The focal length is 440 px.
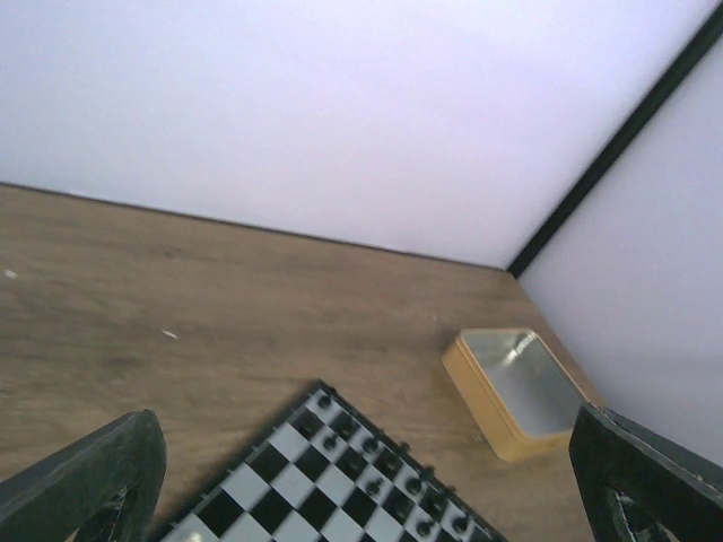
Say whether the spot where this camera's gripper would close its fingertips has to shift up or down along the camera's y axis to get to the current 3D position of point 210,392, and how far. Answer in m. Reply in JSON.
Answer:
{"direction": "down", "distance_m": 0.094}

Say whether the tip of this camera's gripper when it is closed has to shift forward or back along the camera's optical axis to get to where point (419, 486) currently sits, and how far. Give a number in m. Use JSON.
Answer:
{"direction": "forward", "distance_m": 0.384}

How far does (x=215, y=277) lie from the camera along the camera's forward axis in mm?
618

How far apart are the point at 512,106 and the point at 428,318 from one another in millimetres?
395

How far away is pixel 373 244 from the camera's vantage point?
894 mm

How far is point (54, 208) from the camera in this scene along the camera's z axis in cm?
58.6

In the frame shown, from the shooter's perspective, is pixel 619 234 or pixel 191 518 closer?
pixel 191 518

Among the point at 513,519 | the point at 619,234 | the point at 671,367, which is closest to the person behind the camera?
the point at 513,519

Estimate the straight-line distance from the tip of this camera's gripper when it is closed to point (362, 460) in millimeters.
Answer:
418

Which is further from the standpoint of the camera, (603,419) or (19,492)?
(603,419)

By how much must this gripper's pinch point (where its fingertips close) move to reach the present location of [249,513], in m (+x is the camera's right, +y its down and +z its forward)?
(-0.105, 0.178, 0.297)

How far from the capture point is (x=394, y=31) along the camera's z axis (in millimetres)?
617

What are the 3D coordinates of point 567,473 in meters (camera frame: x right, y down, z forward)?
(0.284, 0.280, 0.618)

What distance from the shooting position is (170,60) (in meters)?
0.562

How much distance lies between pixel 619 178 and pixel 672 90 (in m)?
0.174

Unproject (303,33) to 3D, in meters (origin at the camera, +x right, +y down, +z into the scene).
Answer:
(-0.084, -0.321, 0.585)

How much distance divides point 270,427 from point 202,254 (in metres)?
0.294

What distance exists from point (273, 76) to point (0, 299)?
42.4 cm

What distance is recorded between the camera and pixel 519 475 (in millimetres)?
577

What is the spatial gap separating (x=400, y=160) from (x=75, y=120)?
485 mm

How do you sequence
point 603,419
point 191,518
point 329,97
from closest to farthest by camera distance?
1. point 603,419
2. point 191,518
3. point 329,97

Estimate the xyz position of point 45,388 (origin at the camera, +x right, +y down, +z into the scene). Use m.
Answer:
(-0.302, 0.108, 0.413)

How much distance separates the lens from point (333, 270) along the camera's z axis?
746mm

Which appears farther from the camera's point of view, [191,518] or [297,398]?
[297,398]

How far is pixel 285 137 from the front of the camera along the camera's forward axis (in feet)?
2.228

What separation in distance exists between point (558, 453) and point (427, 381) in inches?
8.63

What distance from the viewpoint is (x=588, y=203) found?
36.85 inches
